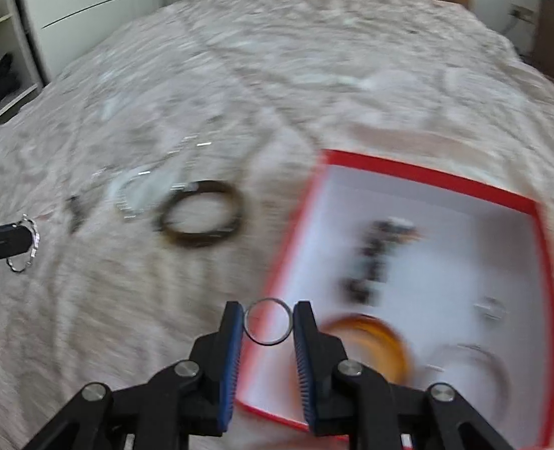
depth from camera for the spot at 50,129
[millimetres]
443
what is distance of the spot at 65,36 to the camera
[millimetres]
932
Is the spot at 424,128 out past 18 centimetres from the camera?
yes
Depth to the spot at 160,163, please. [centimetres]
31.5
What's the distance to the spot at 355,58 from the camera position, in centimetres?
51.1
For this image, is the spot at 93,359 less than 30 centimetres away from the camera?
yes
